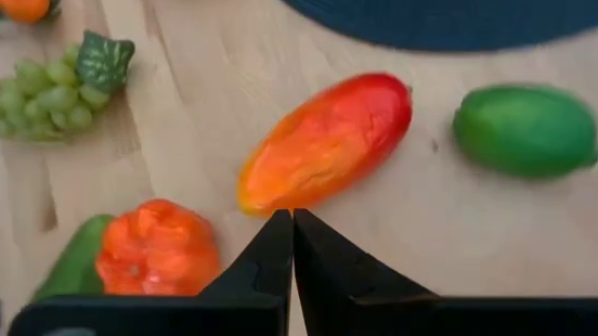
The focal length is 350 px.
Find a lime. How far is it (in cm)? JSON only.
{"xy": [525, 129], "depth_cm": 17.4}
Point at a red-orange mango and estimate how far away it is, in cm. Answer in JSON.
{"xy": [325, 143], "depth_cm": 18.9}
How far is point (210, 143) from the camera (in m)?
0.269
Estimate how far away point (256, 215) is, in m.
0.201
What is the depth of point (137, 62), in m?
0.304
